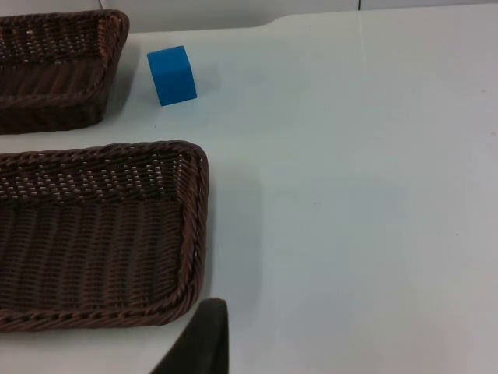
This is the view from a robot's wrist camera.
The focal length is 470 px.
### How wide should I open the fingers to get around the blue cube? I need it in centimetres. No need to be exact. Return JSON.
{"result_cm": 5}

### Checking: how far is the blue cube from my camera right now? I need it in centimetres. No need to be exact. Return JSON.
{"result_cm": 59}

